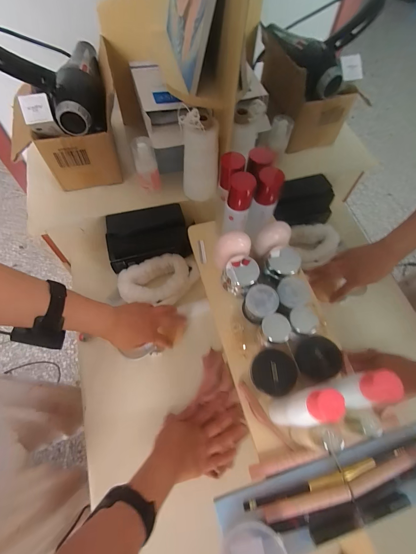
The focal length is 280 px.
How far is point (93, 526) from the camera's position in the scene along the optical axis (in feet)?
1.036

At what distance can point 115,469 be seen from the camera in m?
0.474

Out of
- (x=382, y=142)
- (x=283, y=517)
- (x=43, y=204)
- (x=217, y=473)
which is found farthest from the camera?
(x=382, y=142)

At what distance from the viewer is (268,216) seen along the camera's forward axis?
18.75 inches

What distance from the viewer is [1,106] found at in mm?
784

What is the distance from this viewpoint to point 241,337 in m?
0.460

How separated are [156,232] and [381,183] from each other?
165.7cm

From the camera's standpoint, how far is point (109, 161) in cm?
58.0

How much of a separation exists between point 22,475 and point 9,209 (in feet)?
5.065

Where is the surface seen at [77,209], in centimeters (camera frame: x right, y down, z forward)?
(-28.6, -15.0, 61.0)

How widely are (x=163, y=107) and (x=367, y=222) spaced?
1407 mm

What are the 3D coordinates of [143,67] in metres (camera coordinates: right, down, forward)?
(-0.139, -0.453, 0.599)

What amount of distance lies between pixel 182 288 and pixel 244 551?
0.428m

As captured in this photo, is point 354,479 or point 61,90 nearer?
point 354,479

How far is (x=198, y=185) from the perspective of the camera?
0.597 m

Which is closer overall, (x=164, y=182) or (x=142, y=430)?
(x=142, y=430)

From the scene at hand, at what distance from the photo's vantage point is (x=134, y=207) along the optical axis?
61.2 cm

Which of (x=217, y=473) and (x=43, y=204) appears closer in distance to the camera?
(x=217, y=473)

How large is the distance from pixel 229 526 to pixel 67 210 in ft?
2.042

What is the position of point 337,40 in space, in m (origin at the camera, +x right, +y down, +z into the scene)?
(0.272, -0.497, 0.581)

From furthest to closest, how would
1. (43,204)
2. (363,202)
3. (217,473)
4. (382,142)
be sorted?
(382,142) → (363,202) → (43,204) → (217,473)

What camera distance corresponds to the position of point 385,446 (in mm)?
401

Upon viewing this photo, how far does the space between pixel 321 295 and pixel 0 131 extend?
1026 mm
